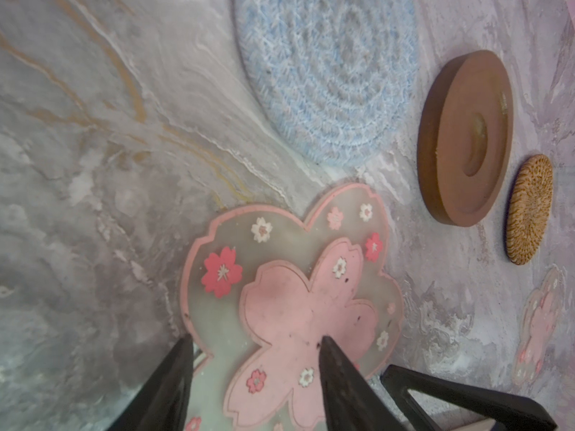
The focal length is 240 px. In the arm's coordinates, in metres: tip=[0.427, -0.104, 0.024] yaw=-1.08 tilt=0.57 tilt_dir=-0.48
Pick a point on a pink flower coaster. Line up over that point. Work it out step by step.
Pink flower coaster: at (294, 298)
Where the gripper would land: (238, 329)
Error right in the picture: about 0.031 m
Error up in the picture: about 0.006 m
Picture right, in the arm's axes = (cos(yaw), sin(yaw)) = (cos(-1.08), sin(-1.08)) = (0.471, -0.882)
Picture up, in the arm's axes = (-sin(yaw), cos(yaw)) = (0.882, 0.471)
Move = error right * picture right + error up * picture up = 0.031 * (0.471, -0.882) + 0.006 * (0.882, 0.471) = (0.020, -0.025) m
Goal = tip + move = (0.427, -0.104) + (0.020, -0.025) = (0.447, -0.129) m
Length of the move = sqrt(0.020^2 + (-0.025)^2) = 0.032 m
Lined up before the move (within 0.02 m)? 0.032 >= 0.02, so no
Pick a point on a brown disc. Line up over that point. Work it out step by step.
Brown disc: at (464, 138)
Where the gripper would land: (238, 329)
Error right in the picture: about 0.163 m
Error up in the picture: about 0.085 m
Picture right, in the arm's axes = (cos(yaw), sin(yaw)) = (cos(-1.08), sin(-1.08)) = (0.471, -0.882)
Picture up, in the arm's axes = (-sin(yaw), cos(yaw)) = (0.882, 0.471)
Move = error right * picture right + error up * picture up = 0.163 * (0.471, -0.882) + 0.085 * (0.882, 0.471) = (0.152, -0.104) m
Goal = tip + move = (0.427, -0.104) + (0.152, -0.104) = (0.579, -0.208) m
Length of the move = sqrt(0.152^2 + (-0.104)^2) = 0.184 m
Lined up before the move (within 0.02 m)? 0.184 >= 0.02, so no
